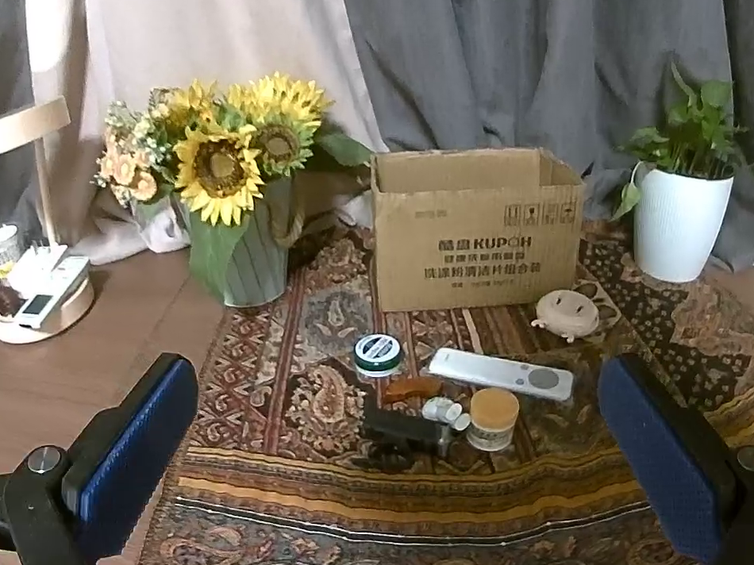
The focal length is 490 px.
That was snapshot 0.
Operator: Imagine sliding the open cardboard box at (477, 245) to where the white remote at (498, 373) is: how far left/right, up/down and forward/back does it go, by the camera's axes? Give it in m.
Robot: right 0.010m, down 0.119m, back 0.079m
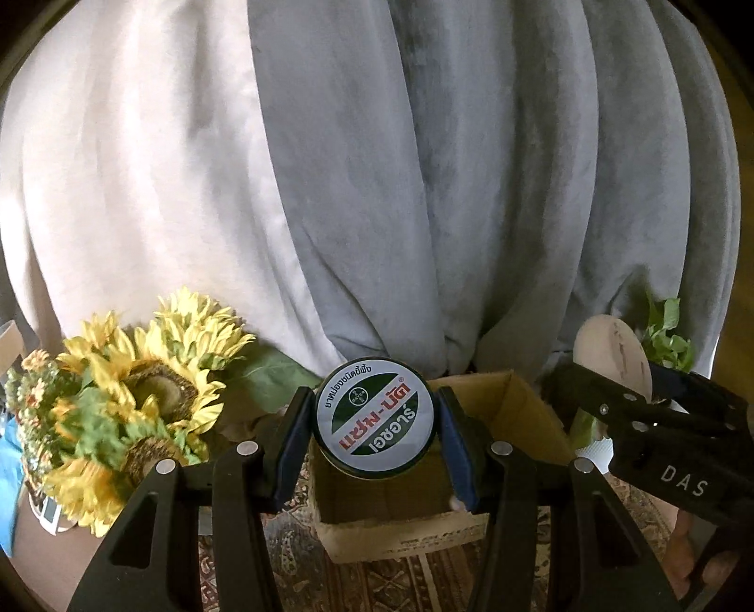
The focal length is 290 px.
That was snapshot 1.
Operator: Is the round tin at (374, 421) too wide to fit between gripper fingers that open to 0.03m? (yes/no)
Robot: yes
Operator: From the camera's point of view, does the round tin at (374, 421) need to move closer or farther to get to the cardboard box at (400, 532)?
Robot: farther
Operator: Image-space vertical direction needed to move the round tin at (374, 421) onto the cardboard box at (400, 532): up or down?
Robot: down
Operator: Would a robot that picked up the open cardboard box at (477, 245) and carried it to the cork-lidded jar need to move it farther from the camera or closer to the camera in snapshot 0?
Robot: closer
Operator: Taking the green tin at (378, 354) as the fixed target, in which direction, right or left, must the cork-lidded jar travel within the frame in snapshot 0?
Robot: left
